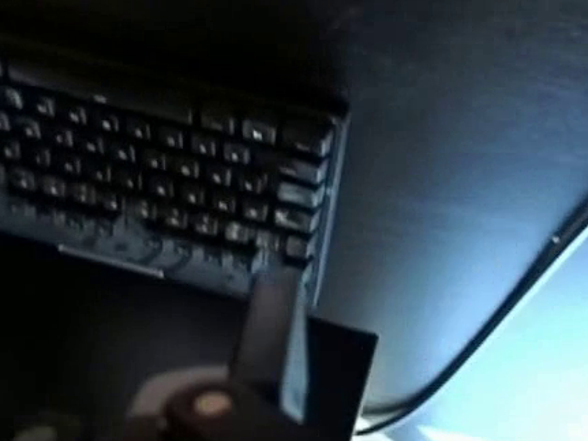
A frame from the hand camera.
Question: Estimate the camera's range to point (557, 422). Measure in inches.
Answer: Close to 29.3 inches.

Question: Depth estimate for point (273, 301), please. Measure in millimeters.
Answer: 145 millimeters from the camera.

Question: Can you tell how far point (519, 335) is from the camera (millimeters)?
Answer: 679 millimeters or so.

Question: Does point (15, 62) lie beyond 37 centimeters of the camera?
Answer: yes

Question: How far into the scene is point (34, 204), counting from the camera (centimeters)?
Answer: It's 62.8 centimeters away.

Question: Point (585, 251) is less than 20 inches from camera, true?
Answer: no

